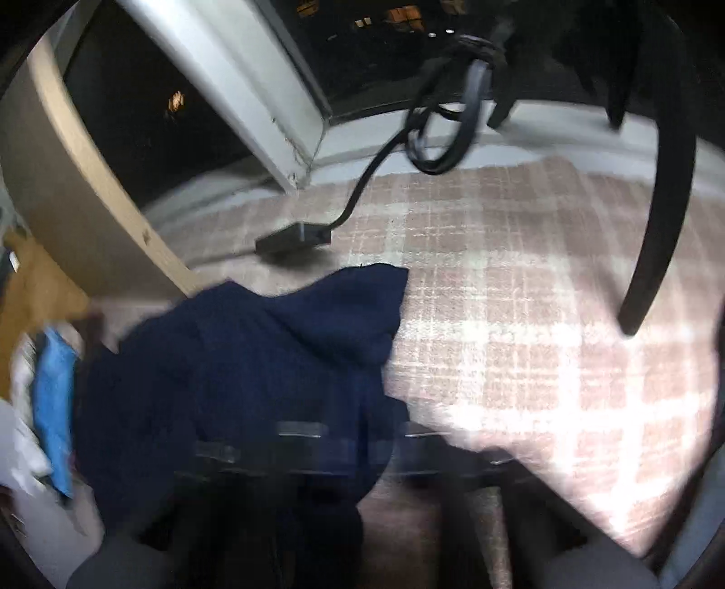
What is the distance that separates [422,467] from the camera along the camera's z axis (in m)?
0.068

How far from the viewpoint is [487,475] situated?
0.060 meters

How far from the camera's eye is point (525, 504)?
52mm

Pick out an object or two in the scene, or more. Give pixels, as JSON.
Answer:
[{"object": "navy garment", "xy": [272, 362]}, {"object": "curved black leg", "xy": [657, 226]}, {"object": "adapter box", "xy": [294, 238]}]

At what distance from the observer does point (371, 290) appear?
140mm
